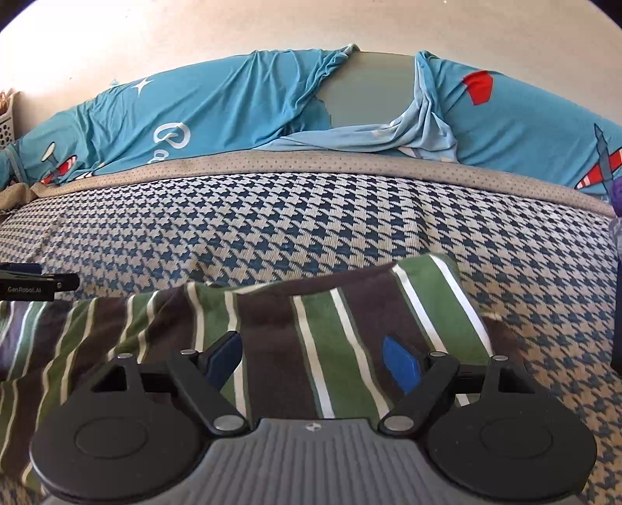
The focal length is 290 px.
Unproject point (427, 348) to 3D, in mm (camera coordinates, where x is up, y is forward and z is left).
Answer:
(-47, 160, -69)

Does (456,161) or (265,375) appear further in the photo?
(456,161)

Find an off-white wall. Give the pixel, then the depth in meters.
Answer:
(271, 23), 0.346 meters

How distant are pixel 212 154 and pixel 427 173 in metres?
0.310

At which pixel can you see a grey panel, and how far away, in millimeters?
(369, 89), 337 millimeters

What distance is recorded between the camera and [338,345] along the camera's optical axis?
0.168 meters

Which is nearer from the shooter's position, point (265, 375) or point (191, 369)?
point (191, 369)

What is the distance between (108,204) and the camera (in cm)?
36.0

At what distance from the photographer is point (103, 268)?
261mm

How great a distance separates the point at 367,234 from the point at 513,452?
0.239 meters

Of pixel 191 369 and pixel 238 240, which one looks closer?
pixel 191 369

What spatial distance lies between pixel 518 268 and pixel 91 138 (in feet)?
2.307

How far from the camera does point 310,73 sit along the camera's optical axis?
333 millimetres

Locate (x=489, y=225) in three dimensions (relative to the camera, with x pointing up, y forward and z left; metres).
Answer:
(0.049, 0.273, -0.193)

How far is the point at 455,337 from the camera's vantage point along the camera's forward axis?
0.157 meters

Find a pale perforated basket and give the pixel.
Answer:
(6, 124)

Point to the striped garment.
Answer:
[319,333]

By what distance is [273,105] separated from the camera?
0.360 m

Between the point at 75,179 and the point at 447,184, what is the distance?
2.212 feet

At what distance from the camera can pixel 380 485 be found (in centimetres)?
3.9

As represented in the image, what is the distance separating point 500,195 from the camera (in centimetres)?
32.4
